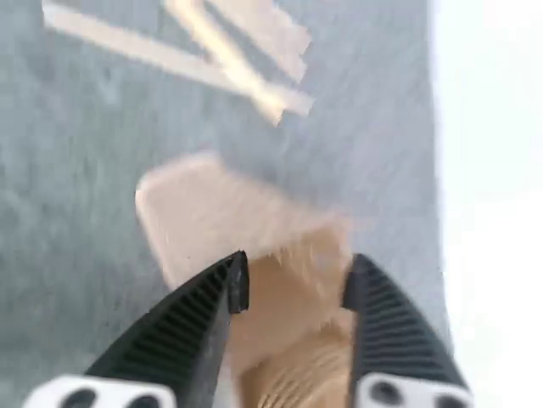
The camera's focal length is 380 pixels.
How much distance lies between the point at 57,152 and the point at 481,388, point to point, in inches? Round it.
approx 22 inches

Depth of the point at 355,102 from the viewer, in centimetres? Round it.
Maybe 36 centimetres.

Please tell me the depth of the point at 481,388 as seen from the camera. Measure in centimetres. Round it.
Close to 51 centimetres.

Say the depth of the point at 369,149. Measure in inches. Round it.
Around 15 inches.

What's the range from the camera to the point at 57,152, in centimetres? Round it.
I'd estimate 25 centimetres.

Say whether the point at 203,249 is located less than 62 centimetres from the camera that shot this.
yep

